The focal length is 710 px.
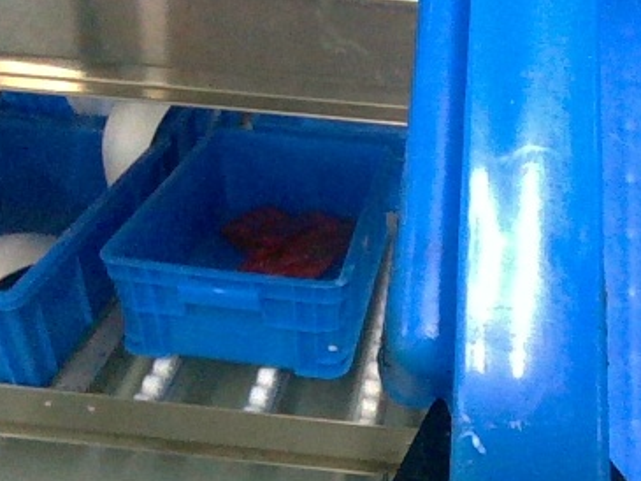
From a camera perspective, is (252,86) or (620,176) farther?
(252,86)

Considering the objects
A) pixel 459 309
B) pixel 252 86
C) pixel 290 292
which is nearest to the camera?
pixel 459 309

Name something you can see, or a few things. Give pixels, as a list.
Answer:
- small blue box (250, 272)

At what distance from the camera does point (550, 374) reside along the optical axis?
69mm

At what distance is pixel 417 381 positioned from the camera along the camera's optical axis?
79 millimetres

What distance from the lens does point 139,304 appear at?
91.9cm

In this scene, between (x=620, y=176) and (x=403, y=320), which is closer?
(x=403, y=320)

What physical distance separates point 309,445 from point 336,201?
35.1cm

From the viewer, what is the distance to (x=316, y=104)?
1.776 feet

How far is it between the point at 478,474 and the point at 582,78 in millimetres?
45

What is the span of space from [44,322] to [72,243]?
0.332ft

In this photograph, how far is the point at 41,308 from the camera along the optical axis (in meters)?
0.91

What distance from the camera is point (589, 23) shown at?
8.0 centimetres

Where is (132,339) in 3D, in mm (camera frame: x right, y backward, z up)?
(-235, -946, -127)

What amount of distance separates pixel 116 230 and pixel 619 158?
33.08 inches

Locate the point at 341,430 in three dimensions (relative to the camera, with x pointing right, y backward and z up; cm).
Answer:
(2.7, -86.5, -23.3)

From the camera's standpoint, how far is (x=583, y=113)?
76 millimetres

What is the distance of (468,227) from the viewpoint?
0.08 metres
